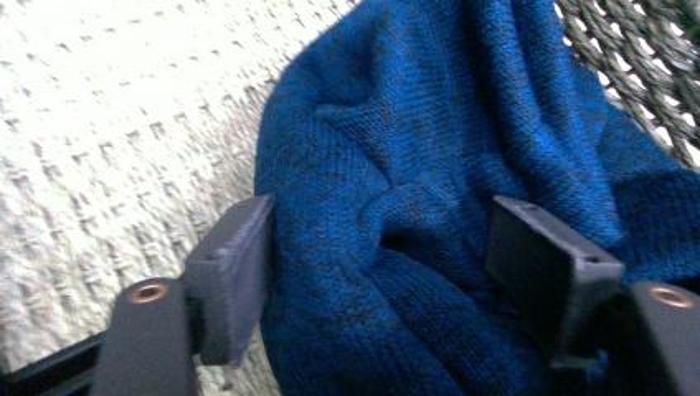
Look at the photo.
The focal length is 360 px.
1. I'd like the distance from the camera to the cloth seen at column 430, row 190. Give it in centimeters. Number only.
9.7
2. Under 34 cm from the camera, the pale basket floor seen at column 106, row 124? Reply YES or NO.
YES
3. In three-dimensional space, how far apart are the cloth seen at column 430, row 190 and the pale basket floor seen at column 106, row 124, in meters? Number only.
0.138
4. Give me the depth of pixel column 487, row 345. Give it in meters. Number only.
0.073
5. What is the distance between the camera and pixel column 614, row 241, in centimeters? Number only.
8.5
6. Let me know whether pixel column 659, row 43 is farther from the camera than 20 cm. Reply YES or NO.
NO
